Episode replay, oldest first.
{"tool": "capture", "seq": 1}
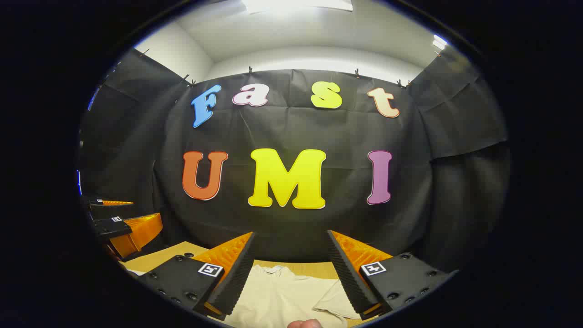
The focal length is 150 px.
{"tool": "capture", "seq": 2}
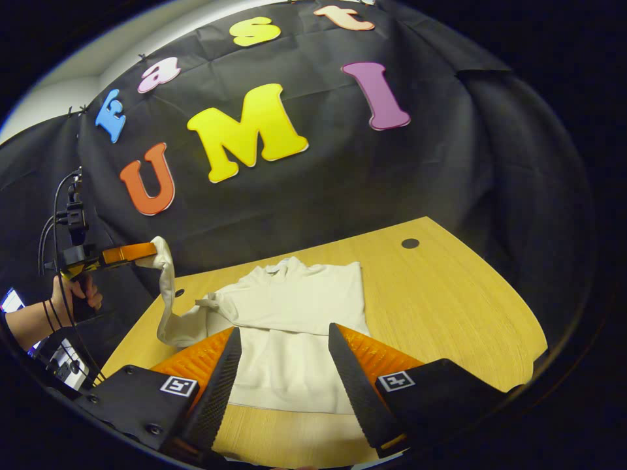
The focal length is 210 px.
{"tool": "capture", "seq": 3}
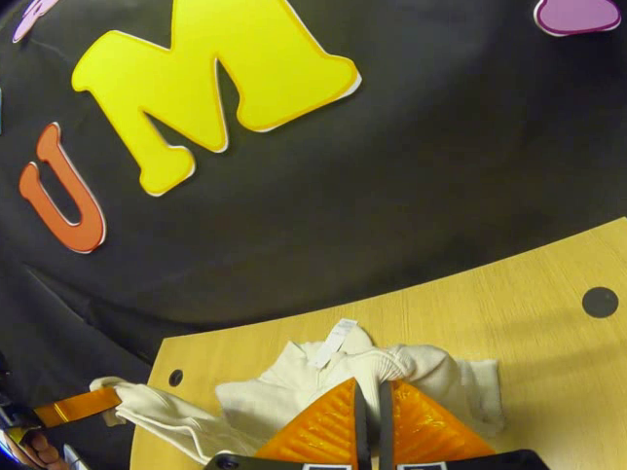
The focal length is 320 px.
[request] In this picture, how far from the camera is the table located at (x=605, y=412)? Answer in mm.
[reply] Somewhere near 167 millimetres.
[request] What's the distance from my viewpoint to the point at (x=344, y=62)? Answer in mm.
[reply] About 287 millimetres from the camera.
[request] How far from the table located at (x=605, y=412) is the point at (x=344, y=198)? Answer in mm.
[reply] The distance is about 452 millimetres.
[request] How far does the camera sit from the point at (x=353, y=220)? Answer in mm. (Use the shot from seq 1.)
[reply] Approximately 604 millimetres.
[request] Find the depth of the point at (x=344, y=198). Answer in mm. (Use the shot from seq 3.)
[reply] 408 millimetres from the camera.
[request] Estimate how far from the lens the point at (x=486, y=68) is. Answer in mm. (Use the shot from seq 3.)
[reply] The point at (x=486, y=68) sits about 259 millimetres away.
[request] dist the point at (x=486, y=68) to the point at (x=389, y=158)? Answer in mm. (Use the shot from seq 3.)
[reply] Just about 173 millimetres.
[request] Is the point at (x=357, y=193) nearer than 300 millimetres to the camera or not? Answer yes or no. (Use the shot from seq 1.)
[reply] no
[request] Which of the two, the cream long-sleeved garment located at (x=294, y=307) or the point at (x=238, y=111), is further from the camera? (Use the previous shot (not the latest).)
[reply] I think the point at (x=238, y=111).
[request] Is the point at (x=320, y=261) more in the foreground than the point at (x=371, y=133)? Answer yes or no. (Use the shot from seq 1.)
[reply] yes
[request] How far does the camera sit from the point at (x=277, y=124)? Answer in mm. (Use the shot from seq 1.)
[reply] It's roughly 709 millimetres from the lens.
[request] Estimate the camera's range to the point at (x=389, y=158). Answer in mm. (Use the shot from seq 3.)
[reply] Depth: 359 millimetres.
